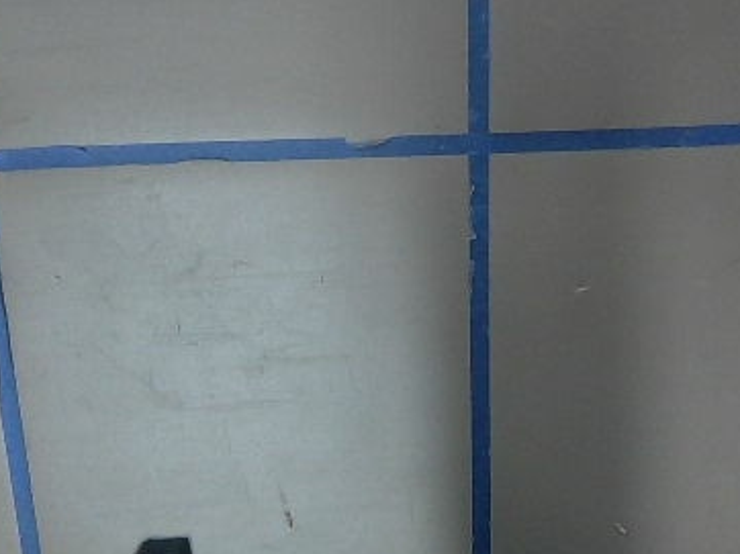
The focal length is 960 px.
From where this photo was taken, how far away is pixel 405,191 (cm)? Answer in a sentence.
The depth of pixel 405,191 is 46.5 centimetres.
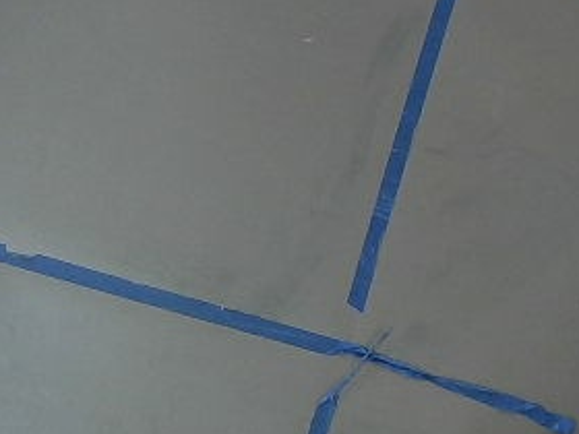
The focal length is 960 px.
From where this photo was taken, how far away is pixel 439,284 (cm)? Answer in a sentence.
The depth of pixel 439,284 is 52.6 centimetres.
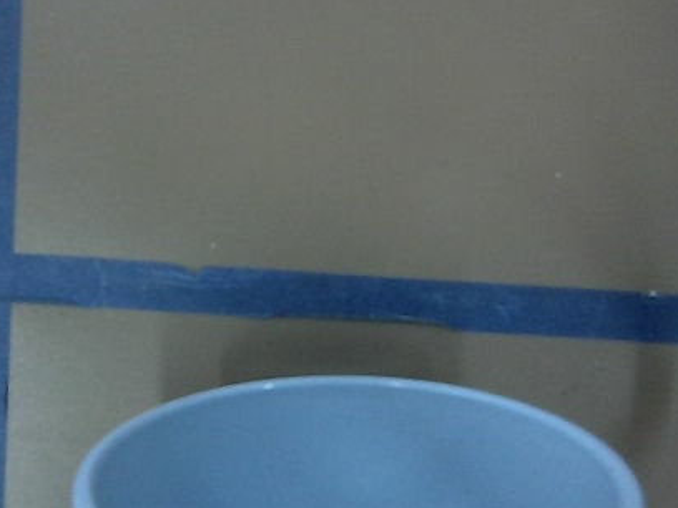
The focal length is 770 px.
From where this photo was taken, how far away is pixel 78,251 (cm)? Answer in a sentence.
The depth of pixel 78,251 is 15.0 centimetres.
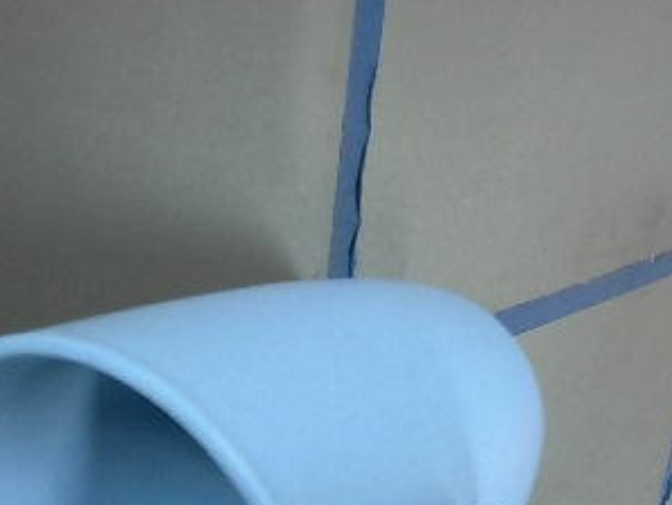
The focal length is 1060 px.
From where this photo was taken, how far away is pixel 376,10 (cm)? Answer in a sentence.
The depth of pixel 376,10 is 22.8 centimetres.
